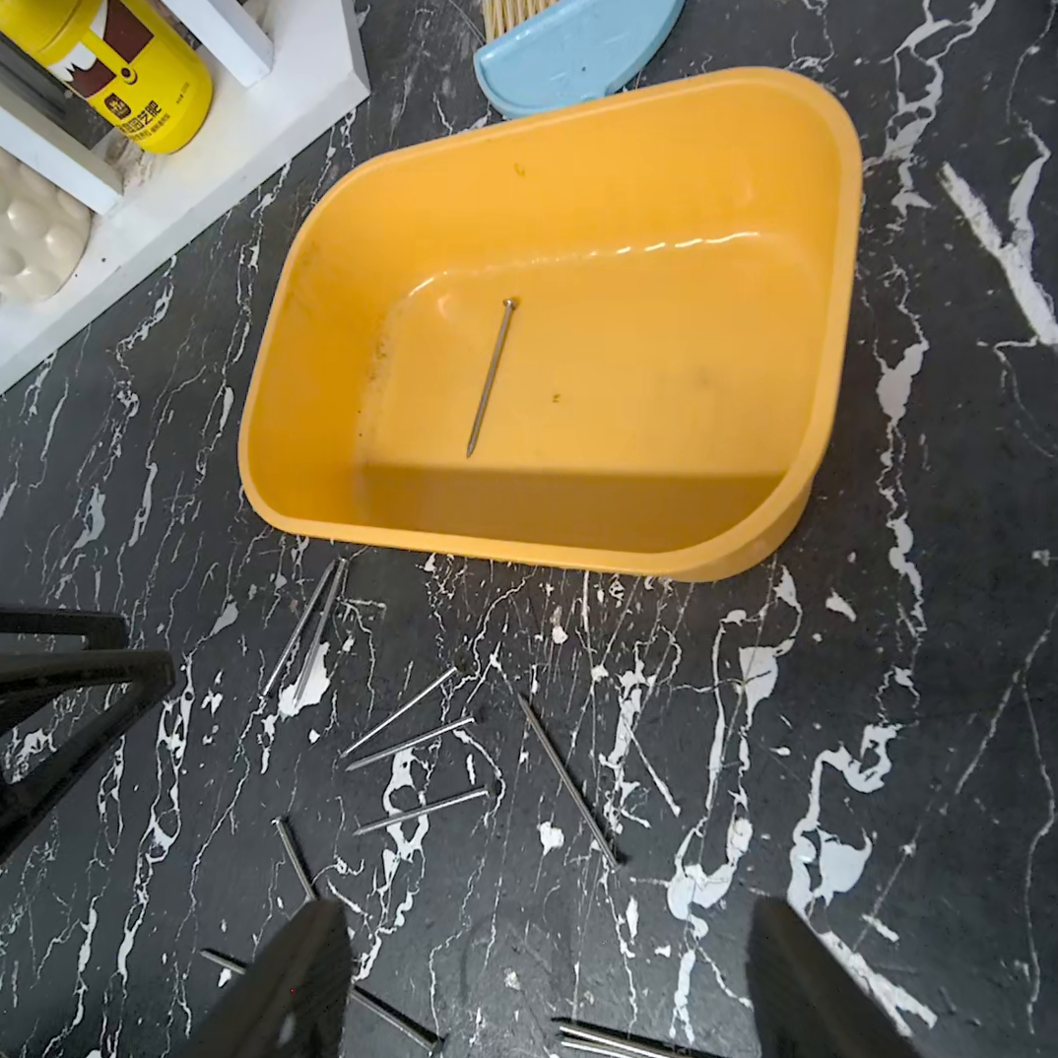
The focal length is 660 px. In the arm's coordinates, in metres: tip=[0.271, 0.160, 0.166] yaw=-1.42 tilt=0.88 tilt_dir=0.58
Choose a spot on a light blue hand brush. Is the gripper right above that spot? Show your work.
Light blue hand brush: pixel (576, 15)
Where the gripper would land: (753, 846)
Offset right in the picture ≈ -0.058 m
Offset up in the picture ≈ 0.388 m
Picture right, in the arm's axes = (cos(yaw), sin(yaw)) = (cos(-1.42), sin(-1.42)) = (0.150, -0.989)
Picture up, in the arm's axes = (-sin(yaw), cos(yaw)) = (0.989, 0.150)
Move = offset right × picture right + offset up × picture up = -0.058 × (0.150, -0.989) + 0.388 × (0.989, 0.150) = (0.375, 0.116) m
Goal = tip + move = (0.271, 0.160) + (0.375, 0.116) = (0.646, 0.276) m
Length of the move = √(0.375² + 0.116²) = 0.393 m
Lined up (within 0.02 m)? 0.393 ≥ 0.02, so no
